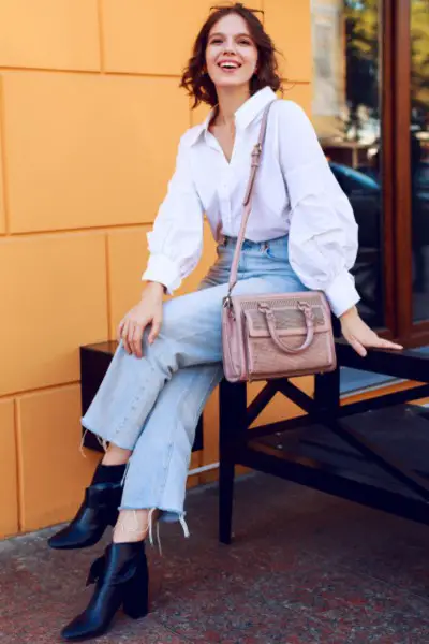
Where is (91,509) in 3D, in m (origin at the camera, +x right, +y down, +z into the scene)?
(-0.37, 0.57, 2.99)

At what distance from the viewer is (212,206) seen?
332cm

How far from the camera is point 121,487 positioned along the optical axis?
3.02 meters

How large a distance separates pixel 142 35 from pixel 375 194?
1.97 m

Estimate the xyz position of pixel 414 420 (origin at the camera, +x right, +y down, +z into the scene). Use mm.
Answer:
(800, 392, 3951)

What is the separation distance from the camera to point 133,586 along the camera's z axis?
9.77 ft

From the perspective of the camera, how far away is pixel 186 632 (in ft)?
9.63

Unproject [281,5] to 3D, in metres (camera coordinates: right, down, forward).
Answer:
(0.30, -1.43, 4.46)

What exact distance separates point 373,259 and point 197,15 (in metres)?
1.89

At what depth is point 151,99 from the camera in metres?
3.98

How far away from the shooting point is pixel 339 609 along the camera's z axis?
306 cm

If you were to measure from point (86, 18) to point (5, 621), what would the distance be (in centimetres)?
218

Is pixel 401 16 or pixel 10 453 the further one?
pixel 401 16

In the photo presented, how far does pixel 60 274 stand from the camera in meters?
3.76

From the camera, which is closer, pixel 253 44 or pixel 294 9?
pixel 253 44

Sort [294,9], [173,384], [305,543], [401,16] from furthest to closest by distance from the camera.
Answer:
[401,16], [294,9], [305,543], [173,384]

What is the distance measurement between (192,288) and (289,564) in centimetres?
131

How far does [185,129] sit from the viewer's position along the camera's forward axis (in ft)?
13.5

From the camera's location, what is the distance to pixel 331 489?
10.4ft

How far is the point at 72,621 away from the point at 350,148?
323 centimetres

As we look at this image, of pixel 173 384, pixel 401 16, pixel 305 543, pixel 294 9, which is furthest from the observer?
pixel 401 16

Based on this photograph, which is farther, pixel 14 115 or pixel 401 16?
pixel 401 16

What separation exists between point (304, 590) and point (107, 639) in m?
0.68
